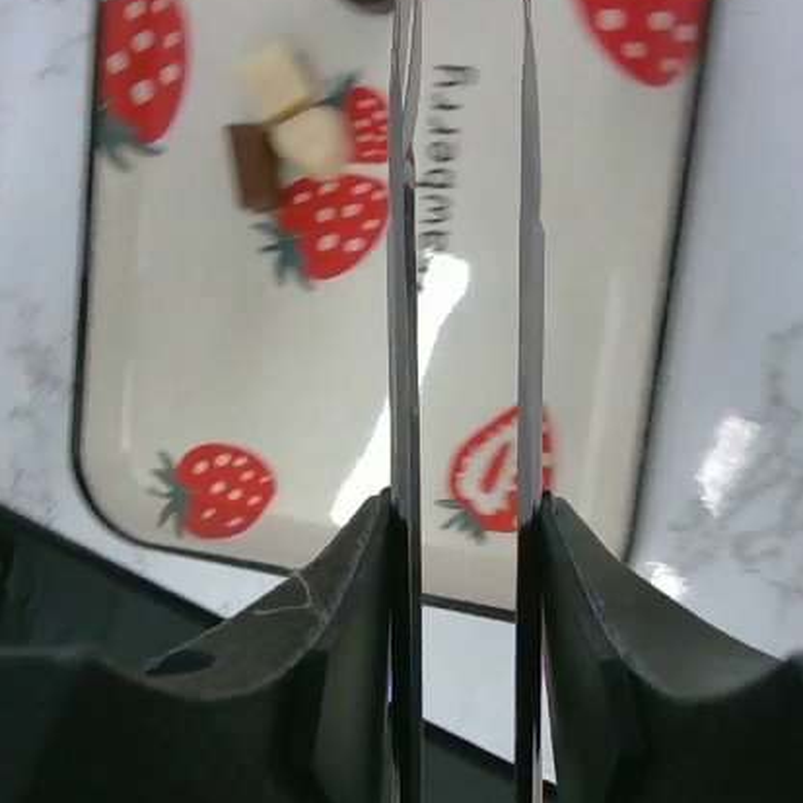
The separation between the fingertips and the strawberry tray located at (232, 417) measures 0.23 m.
